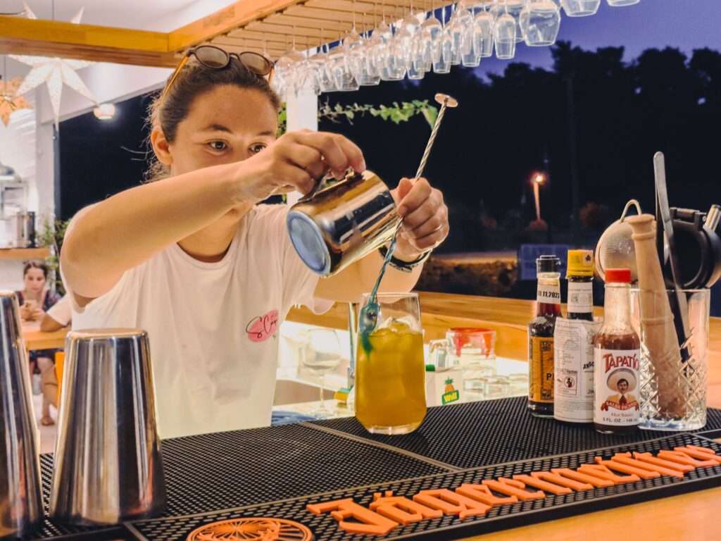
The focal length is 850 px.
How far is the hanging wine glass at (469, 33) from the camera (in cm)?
252.7
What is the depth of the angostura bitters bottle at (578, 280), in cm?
124.5
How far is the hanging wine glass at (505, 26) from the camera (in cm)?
240.8
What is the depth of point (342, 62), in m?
3.00
